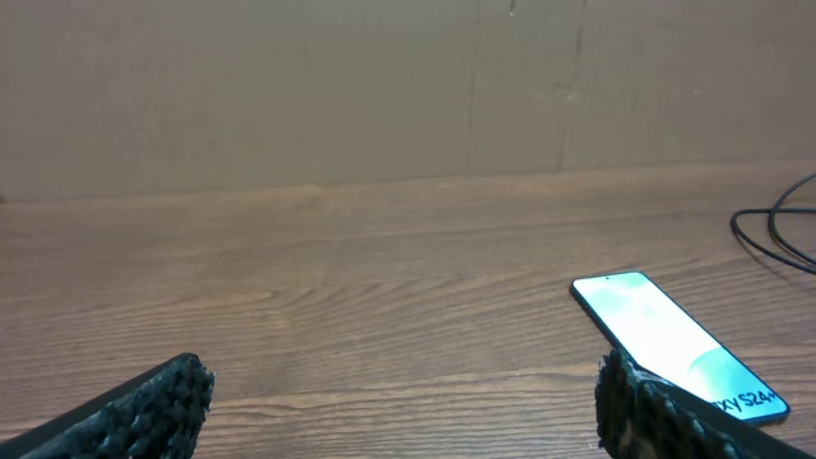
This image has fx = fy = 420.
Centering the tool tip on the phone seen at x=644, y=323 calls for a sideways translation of 7.6 inches to the right.
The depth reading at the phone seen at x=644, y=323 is 13.2 inches.
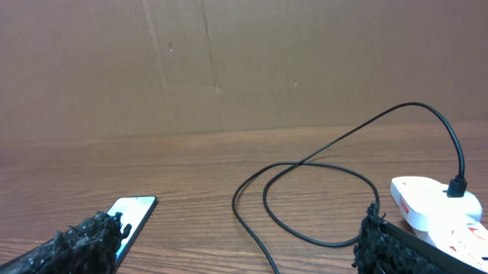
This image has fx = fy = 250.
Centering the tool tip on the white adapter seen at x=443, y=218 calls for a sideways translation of 8.3 inches to the right.
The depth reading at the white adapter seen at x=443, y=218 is 10.2 inches.
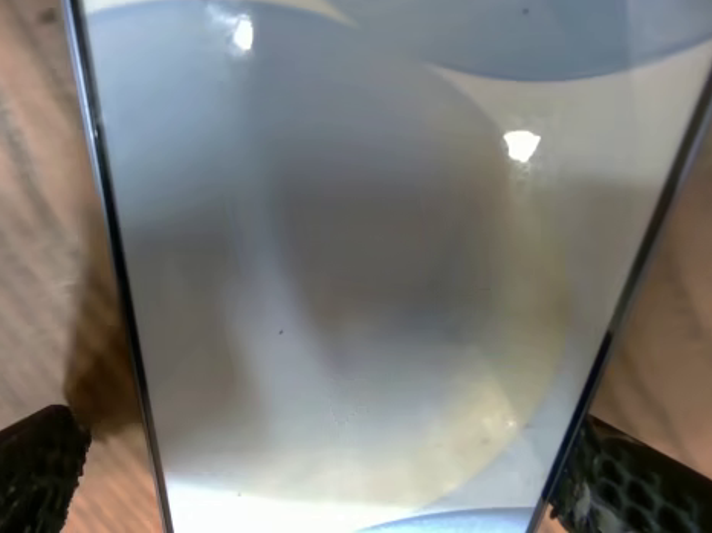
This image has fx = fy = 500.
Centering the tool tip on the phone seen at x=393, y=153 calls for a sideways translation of 0.4 inches to the right.
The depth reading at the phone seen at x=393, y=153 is 2.8 inches.
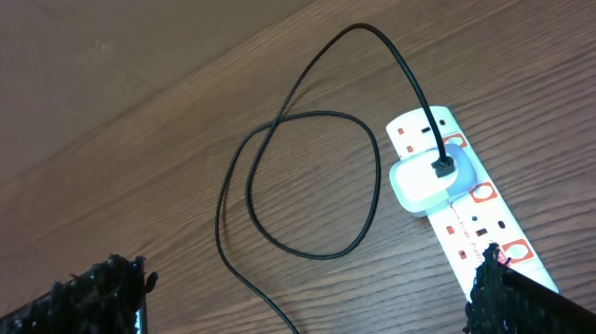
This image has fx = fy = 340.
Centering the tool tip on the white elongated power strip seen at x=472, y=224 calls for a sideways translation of 5.5 inches to the right.
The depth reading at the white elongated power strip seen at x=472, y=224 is 11.6 inches.
